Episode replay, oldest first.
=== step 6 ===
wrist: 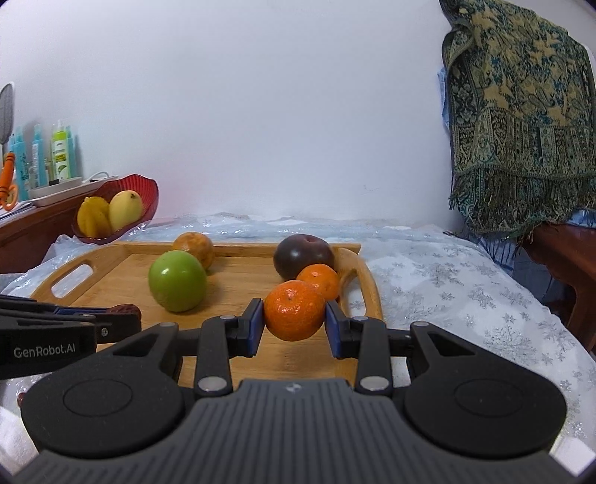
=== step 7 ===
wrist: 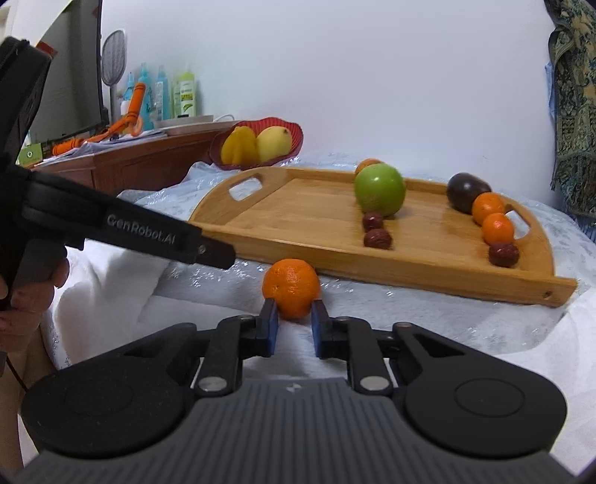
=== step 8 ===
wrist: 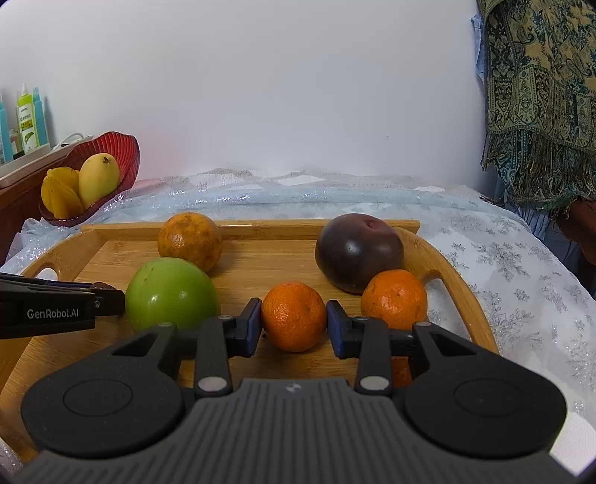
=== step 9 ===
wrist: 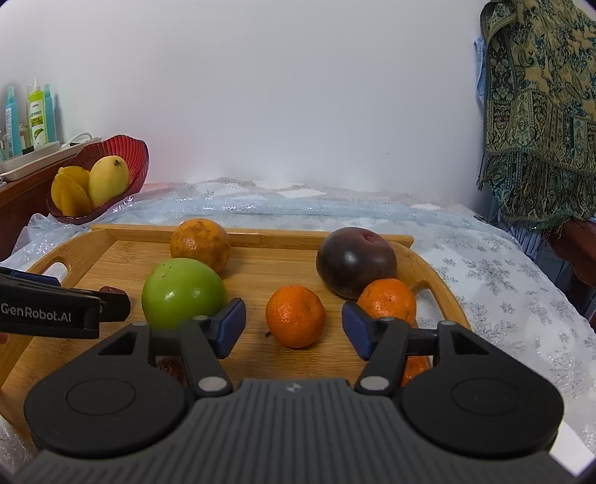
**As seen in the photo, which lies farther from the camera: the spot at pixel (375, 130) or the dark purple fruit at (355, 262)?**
spot at pixel (375, 130)

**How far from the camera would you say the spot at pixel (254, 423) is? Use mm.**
45

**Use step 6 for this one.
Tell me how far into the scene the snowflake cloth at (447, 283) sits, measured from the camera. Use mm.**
308

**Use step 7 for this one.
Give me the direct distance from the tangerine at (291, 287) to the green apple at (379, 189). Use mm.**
174

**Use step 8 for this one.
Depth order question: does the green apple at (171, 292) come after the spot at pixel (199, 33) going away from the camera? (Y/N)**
N

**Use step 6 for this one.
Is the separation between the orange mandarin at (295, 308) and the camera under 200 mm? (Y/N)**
Y

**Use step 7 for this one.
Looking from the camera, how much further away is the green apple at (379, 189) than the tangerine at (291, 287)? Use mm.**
129

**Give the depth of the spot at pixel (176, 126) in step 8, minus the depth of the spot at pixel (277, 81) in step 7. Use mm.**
-196

